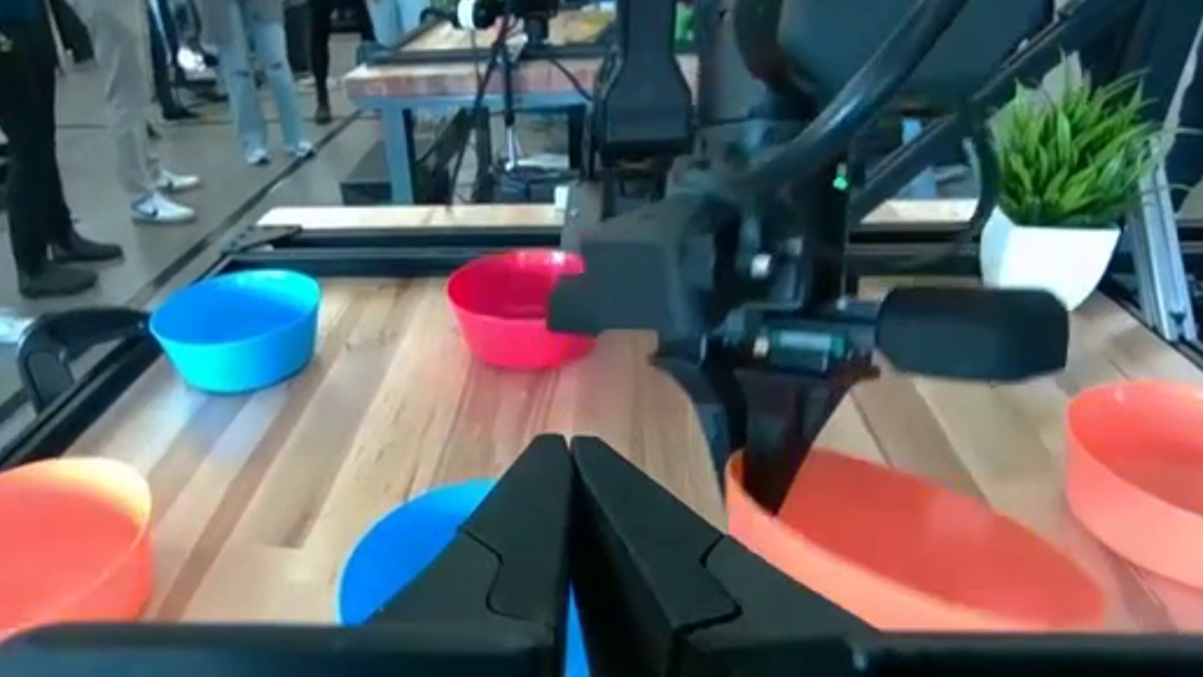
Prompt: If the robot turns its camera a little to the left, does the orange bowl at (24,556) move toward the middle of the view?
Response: yes

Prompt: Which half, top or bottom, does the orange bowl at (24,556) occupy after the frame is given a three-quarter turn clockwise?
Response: bottom

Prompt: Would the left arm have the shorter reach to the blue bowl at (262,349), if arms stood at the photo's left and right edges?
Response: yes

